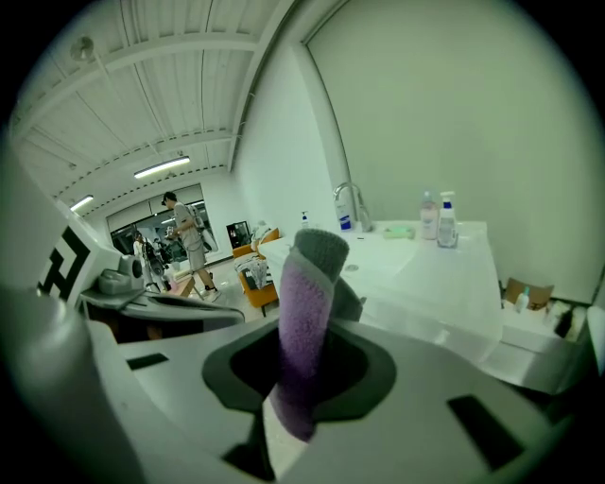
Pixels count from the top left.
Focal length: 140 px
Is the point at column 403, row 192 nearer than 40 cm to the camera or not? Nope
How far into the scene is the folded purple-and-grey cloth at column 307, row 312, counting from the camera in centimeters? Looks like 7.4 cm.
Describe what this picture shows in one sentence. A wide-angle view shows a rolled purple and grey cloth held upright in front of a white sink with bottles beside it, with people standing in the room behind.
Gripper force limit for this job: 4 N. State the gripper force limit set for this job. The gripper force limit is 4 N.
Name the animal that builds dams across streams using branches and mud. The beaver.
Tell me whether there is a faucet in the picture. Yes, there is a curved metal faucet at the sink.
